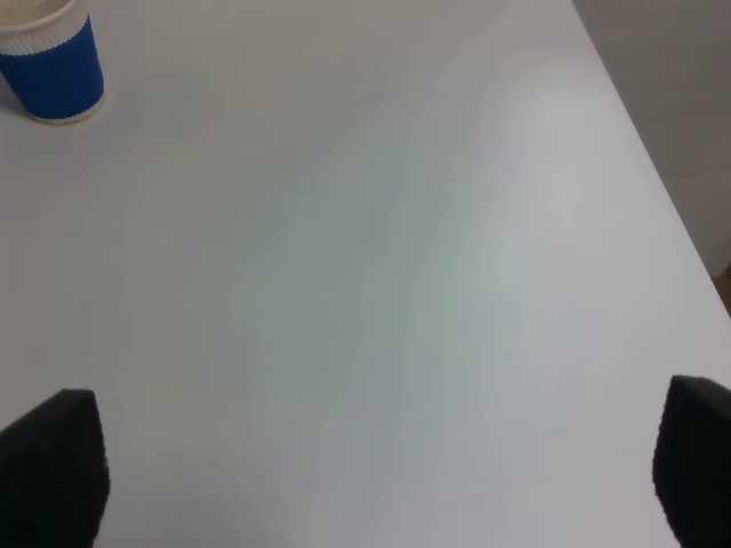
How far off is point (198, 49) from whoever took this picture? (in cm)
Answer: 56.9 cm
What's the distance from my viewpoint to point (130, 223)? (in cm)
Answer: 44.9 cm
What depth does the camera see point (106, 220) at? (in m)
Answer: 0.450 m
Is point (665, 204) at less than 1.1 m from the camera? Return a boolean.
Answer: true
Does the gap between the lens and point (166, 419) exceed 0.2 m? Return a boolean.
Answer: true
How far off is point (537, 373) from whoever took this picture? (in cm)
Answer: 38.4 cm
